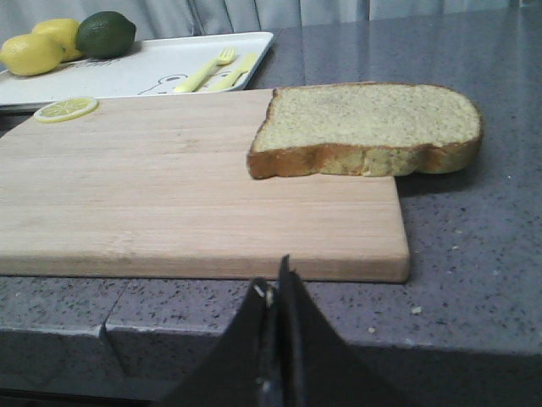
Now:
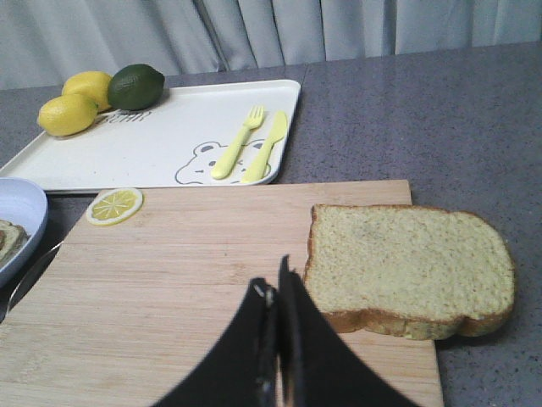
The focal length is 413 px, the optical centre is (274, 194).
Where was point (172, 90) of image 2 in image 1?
[144, 42]
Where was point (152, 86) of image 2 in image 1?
[121, 32]
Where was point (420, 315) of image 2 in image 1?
[379, 144]
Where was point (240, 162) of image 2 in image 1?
[205, 85]
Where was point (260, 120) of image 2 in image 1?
[230, 59]
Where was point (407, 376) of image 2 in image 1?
[364, 201]
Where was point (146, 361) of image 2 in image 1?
[76, 206]
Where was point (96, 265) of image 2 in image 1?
[36, 147]
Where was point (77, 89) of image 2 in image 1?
[43, 33]
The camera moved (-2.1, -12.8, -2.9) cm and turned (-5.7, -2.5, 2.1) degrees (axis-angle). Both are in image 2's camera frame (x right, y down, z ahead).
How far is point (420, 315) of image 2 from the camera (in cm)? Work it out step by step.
In image 1: (379, 144)
Lens distortion: small
Corrected for the turn = (379, 144) rotated by (5.7, 2.5, -2.1) degrees = (398, 96)
Shift in y = 96 - 315 = -219 px
Pixels from centre = 96 - 194 = -98 px
Depth = (focal length × move down - pixels from centre × move ahead) / shift = (413 × (-12.8) - (-98) × (-2.9)) / (-219) = (-5286.4 - 284.2) / (-219) = -5570.6 / (-219) = 25.4 cm
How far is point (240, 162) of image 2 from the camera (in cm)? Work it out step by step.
In image 1: (205, 85)
Lens distortion: small
Corrected for the turn = (205, 85) rotated by (5.7, 2.5, -2.1) degrees = (217, 43)
Shift in y = 43 - 162 = -119 px
Pixels from centre = 43 - 194 = -151 px
Depth = (focal length × move down - pixels from centre × move ahead) / shift = (413 × (-12.8) - (-151) × (-2.9)) / (-119) = (-5286.4 - 437.9) / (-119) = -5724.3 / (-119) = 48.1 cm
